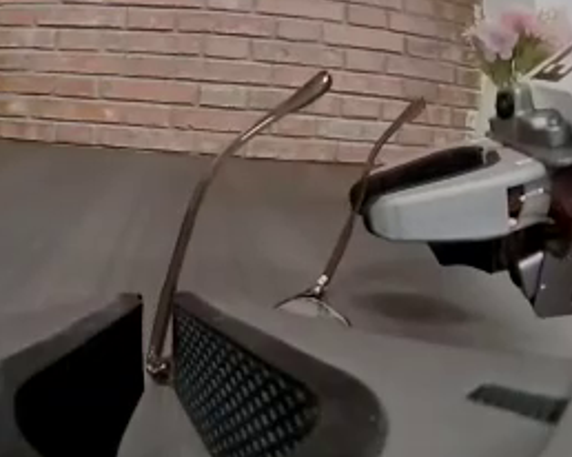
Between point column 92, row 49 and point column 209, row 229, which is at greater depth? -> Point column 92, row 49.
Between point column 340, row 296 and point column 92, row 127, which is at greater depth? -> Point column 92, row 127.
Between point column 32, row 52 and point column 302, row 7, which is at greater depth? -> Point column 302, row 7.
